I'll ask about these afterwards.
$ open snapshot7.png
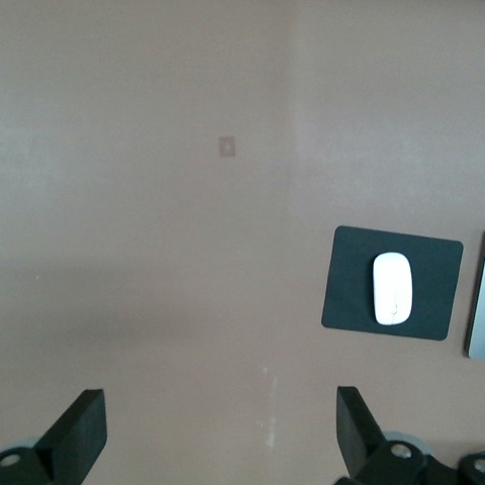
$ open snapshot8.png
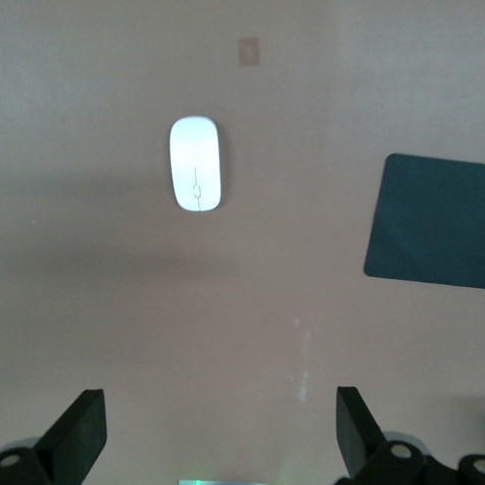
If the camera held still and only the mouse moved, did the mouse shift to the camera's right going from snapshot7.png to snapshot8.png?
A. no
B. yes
A.

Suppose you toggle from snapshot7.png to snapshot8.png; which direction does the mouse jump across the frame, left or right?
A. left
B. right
A.

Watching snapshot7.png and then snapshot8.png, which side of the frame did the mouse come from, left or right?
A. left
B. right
B.

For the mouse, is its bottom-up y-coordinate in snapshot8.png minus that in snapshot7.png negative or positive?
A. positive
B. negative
A.

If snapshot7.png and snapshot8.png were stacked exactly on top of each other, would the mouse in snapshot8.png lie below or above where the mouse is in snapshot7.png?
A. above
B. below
A.

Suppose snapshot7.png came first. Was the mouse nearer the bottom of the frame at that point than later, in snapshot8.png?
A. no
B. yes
B.

